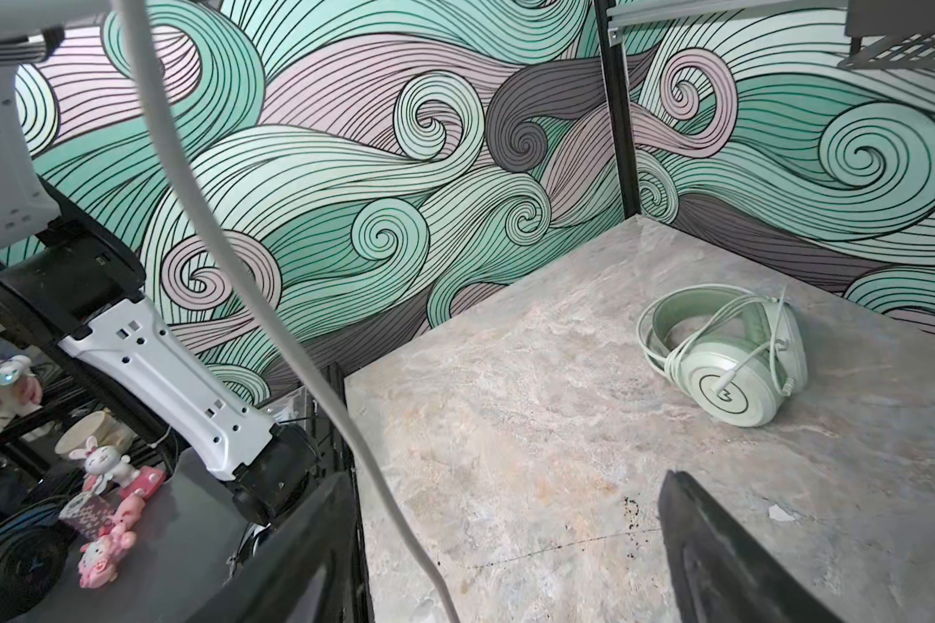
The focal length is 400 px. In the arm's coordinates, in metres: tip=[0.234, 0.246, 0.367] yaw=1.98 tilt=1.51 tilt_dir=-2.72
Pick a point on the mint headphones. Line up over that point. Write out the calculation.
Mint headphones: at (733, 358)
Going straight down, the gripper lands: below the image
Offset right in the image ≈ 0.191 m
Offset up in the image ≈ 0.264 m
Image right, in the arm's axes = (cos(yaw), sin(yaw)) = (cos(1.98), sin(1.98)) = (-0.398, 0.917)
Image up, in the arm's axes = (-sin(yaw), cos(yaw)) = (-0.917, -0.398)
Move = offset right × image right + offset up × image up = 0.191 × (-0.398, 0.917) + 0.264 × (-0.917, -0.398) = (-0.318, 0.070) m
New position = tip + move = (0.234, 0.246) + (-0.318, 0.070) = (-0.084, 0.316) m
Length of the move = √((-0.318)² + 0.070²) = 0.326 m
Lined up before moving (within 0.02 m)? 0.326 ≥ 0.02, so no
